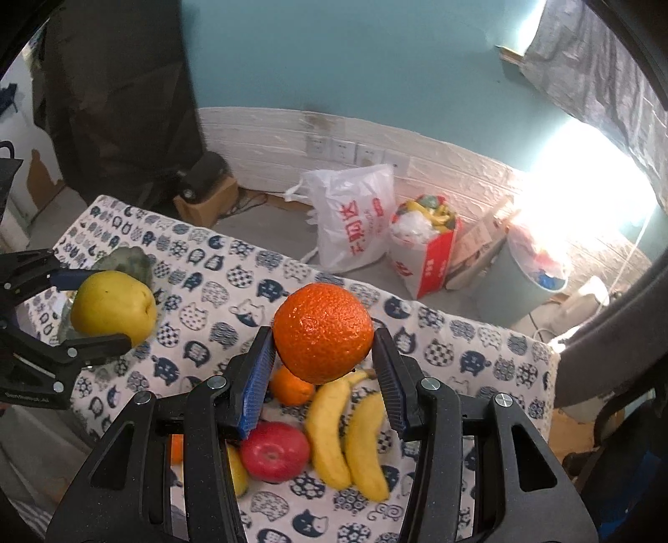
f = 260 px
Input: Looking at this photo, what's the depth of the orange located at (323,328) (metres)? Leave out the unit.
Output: 0.099
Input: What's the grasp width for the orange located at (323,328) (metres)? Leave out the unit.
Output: 0.042
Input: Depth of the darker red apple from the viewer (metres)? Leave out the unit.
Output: 0.200
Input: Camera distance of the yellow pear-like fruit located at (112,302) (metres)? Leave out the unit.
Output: 0.130
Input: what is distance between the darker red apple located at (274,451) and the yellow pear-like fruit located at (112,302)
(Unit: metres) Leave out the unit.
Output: 0.193
